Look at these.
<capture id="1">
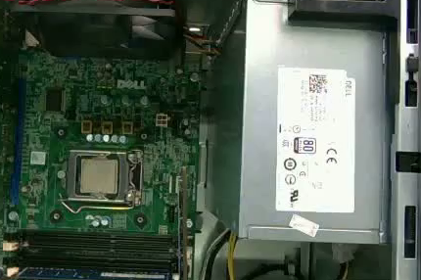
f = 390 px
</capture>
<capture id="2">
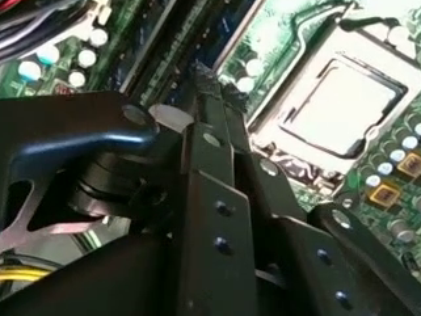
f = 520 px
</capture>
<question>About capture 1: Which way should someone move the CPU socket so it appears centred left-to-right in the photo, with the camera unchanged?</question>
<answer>right</answer>
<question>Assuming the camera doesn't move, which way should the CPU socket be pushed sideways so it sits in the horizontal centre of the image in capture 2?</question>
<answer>left</answer>
